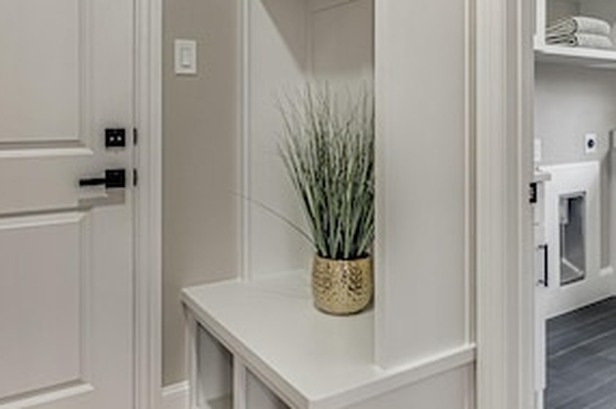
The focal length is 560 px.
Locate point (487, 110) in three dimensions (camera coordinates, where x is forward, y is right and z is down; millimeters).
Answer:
(1362, 453, -241)

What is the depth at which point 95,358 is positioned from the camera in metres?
1.90

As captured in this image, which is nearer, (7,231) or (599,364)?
(7,231)

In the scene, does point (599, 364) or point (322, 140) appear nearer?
point (322, 140)

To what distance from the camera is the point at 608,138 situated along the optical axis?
327 centimetres

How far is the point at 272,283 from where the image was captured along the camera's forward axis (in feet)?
6.87

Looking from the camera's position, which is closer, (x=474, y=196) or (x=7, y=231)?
(x=474, y=196)

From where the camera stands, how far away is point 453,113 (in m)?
1.40

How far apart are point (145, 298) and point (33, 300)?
0.33 m

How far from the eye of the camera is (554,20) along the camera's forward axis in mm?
2903

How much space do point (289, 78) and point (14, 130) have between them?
3.08ft

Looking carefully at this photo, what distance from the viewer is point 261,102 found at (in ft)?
6.69

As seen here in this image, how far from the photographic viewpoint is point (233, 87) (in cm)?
201

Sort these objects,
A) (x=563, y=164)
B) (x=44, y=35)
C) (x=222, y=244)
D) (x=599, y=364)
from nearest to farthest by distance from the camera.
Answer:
(x=44, y=35) → (x=222, y=244) → (x=599, y=364) → (x=563, y=164)

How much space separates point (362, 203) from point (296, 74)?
0.67 meters

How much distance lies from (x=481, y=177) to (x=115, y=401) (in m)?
1.38

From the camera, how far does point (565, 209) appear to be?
312cm

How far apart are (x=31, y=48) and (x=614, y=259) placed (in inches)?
128

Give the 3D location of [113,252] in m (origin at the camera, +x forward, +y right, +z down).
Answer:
(1.88, -0.62, 0.14)

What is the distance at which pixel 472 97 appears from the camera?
141 cm

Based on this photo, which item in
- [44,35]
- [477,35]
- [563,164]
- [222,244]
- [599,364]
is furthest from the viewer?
[563,164]

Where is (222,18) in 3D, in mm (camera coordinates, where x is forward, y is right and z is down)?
(1950, -304, -680)

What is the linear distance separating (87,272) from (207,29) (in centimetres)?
90
